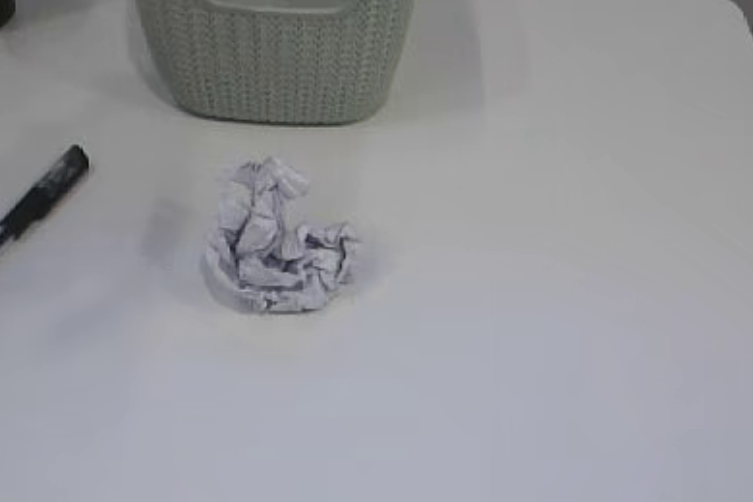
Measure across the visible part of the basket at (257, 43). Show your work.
True size ~ 13.2 cm
Edges: (149, 45), (402, 45)
Apparent size = 402 - 149 = 253 px
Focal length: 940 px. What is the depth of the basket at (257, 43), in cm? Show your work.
Depth = focal length * true size / apparent size = 940 * 13.2 / 253 = 49.0 cm
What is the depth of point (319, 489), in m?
0.39
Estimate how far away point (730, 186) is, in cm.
54.2
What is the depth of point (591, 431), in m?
0.42
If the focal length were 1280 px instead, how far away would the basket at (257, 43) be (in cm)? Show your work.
Depth = focal length * true size / apparent size = 1280 * 13.2 / 253 = 66.8 cm
